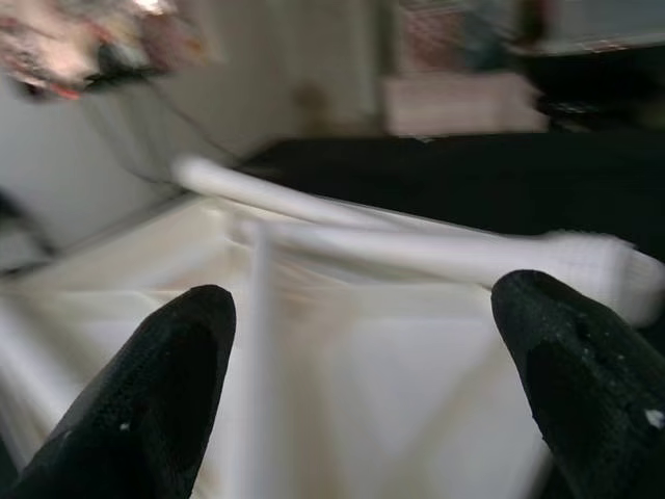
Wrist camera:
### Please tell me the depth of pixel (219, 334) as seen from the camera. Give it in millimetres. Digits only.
86

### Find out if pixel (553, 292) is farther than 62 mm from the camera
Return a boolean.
True

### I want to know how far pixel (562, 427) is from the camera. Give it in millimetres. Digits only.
73

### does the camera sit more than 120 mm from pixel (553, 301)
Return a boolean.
False

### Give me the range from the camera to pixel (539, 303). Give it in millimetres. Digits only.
81

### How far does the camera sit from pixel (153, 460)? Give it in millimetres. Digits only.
62

